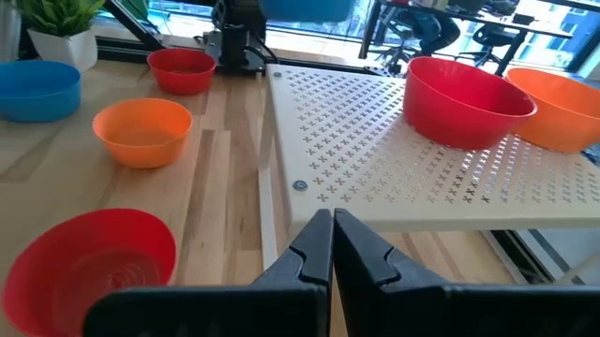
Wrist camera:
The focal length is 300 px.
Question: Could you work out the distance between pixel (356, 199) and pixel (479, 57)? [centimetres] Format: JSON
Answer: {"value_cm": 393.0}

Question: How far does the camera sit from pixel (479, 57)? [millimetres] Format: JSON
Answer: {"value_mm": 3387}

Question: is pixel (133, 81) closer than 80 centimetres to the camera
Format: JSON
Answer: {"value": true}

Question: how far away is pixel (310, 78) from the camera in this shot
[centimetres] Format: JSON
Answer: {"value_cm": 33.3}

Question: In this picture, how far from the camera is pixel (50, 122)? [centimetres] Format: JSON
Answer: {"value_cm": 42.7}

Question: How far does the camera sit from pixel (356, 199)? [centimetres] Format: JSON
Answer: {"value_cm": 19.9}

